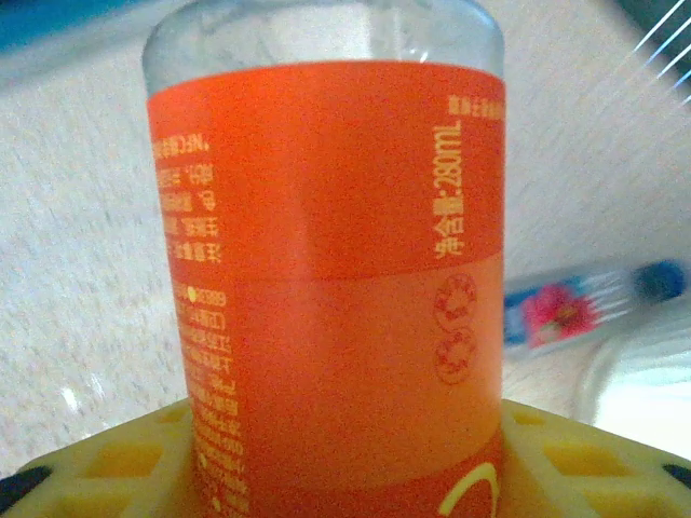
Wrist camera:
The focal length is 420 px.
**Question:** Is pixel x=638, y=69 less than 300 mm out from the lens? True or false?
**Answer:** false

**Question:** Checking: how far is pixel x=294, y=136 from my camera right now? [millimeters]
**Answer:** Somewhere near 49 mm.

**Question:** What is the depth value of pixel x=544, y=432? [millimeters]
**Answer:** 72 mm.

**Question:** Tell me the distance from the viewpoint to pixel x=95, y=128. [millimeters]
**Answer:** About 368 mm from the camera.

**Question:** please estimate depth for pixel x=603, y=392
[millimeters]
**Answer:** About 294 mm.

